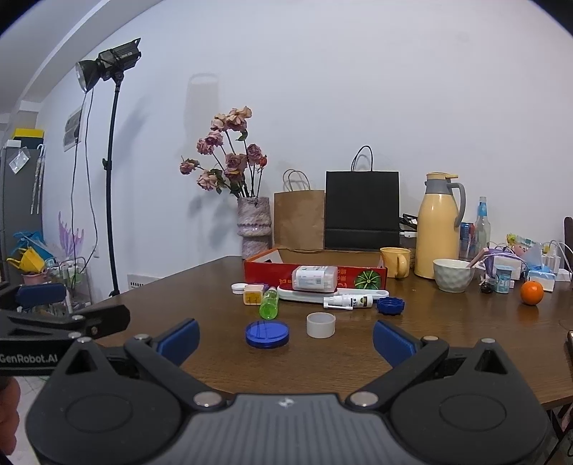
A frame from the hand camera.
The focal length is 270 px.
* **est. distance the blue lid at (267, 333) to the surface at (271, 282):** 237 millimeters
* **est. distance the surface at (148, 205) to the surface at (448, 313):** 1402 millimeters
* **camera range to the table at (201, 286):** 663 millimeters
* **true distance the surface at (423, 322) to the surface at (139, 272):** 1456 millimeters
